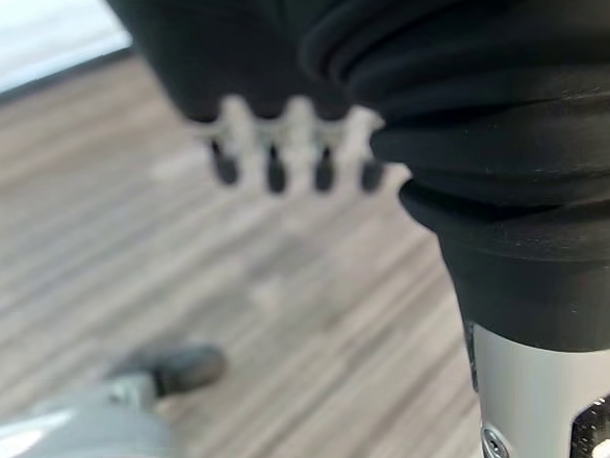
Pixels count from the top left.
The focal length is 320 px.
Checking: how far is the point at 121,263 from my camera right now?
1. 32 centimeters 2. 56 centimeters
2
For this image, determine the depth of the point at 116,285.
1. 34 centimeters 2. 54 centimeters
2
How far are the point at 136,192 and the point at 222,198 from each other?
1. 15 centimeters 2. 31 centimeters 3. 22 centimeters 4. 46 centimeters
1
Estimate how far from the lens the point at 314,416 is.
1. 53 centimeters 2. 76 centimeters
1
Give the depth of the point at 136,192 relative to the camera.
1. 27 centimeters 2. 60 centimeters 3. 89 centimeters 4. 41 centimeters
2
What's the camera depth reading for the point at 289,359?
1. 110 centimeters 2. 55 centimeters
2
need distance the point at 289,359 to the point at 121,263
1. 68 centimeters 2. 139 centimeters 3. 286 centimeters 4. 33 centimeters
4
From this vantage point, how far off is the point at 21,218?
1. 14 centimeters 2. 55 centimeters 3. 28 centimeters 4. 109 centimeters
2
